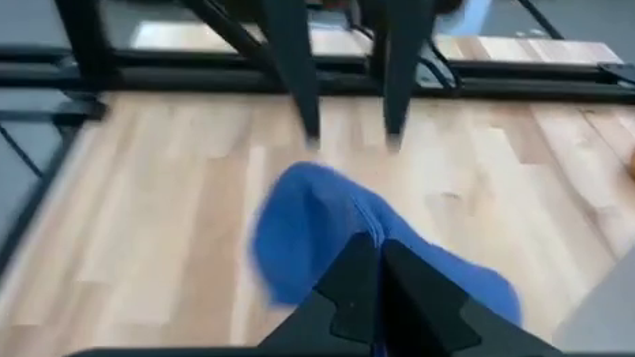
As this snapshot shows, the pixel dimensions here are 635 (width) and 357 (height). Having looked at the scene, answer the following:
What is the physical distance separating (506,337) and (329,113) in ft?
1.627

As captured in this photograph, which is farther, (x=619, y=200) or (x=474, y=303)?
(x=619, y=200)

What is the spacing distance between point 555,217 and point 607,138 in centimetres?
18.0

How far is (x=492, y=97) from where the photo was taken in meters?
0.581

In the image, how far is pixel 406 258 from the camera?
0.297ft

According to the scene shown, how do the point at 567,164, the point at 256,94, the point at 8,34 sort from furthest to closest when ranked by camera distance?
the point at 8,34 > the point at 256,94 > the point at 567,164

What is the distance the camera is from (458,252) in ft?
1.326

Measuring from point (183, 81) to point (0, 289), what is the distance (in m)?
0.299

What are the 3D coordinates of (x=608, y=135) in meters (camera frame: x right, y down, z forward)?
(0.368, -0.054, 0.540)

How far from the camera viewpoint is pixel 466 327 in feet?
0.207

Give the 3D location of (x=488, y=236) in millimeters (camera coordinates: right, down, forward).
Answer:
(165, 56, 419)

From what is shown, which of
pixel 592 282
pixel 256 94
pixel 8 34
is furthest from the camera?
pixel 8 34

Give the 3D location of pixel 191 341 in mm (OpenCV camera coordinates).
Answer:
(-94, 122, 334)

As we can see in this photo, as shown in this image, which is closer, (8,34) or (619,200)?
(619,200)

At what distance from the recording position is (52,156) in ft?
1.538

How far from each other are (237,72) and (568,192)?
0.417 m

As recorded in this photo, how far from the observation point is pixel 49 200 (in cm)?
42.5

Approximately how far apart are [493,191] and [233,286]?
284 mm

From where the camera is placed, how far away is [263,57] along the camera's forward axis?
0.535m

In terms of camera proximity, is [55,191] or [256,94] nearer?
[55,191]

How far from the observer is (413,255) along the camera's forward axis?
93mm

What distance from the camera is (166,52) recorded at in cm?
59.1

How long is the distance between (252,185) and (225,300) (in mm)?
130
